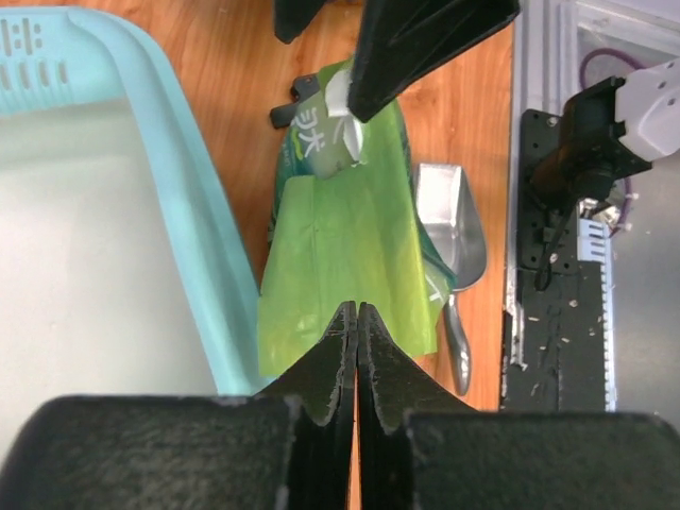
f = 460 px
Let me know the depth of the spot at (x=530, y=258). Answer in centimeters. Roughly 49.1 centimeters.
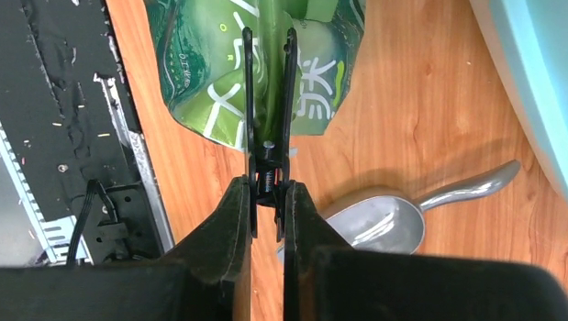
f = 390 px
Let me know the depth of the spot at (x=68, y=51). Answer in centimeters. Roughly 31.4 centimeters.
